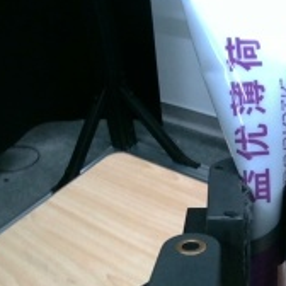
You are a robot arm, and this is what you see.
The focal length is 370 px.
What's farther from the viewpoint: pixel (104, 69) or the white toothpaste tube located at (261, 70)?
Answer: pixel (104, 69)
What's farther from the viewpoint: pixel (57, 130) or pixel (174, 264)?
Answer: pixel (57, 130)
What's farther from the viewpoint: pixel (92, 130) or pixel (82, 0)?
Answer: pixel (92, 130)
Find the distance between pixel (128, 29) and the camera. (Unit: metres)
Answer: 1.5
